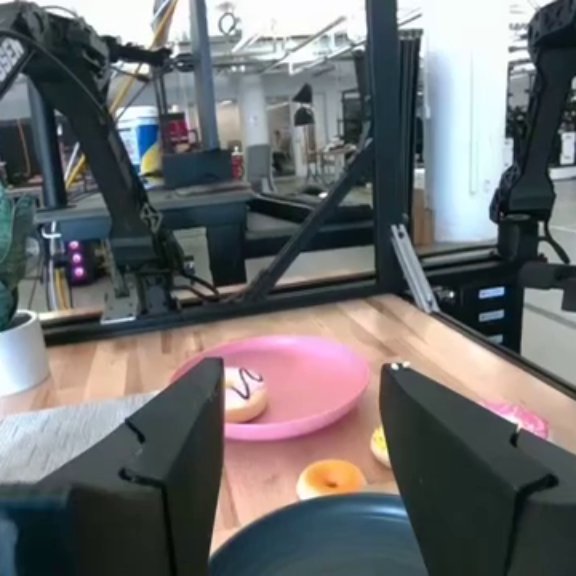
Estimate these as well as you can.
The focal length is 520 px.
1. Relative distance to fingertips: is the round black plate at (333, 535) or the paler small donut at (333, 477) closer?
the round black plate
